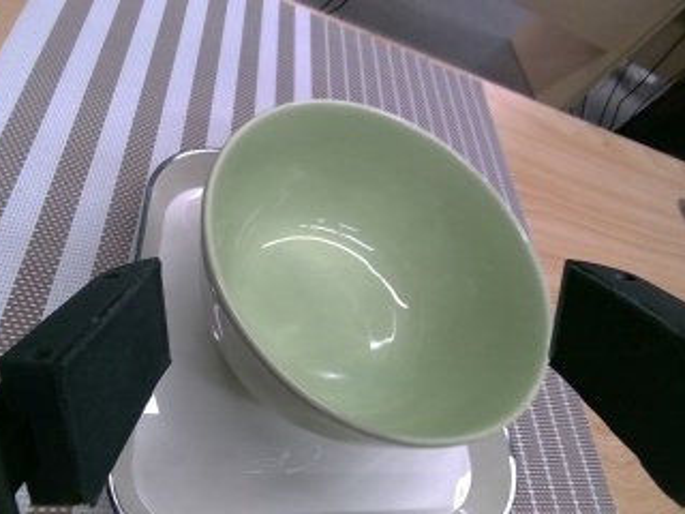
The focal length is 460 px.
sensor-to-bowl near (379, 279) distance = 20 cm
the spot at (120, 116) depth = 21 cm
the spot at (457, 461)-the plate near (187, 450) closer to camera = the plate near (187, 450)
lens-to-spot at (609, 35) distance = 165 cm
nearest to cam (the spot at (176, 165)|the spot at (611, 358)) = the spot at (611, 358)
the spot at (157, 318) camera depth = 8 cm
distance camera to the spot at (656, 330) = 7 cm
